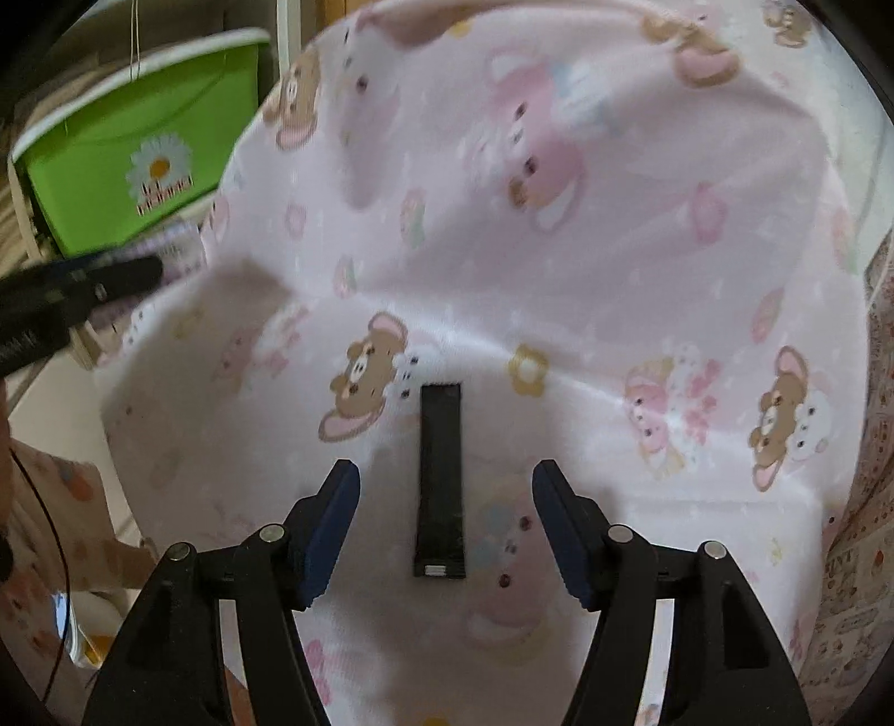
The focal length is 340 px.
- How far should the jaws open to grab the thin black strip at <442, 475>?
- Approximately 2.0 centimeters.
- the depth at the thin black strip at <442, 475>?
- Approximately 15.6 centimeters.
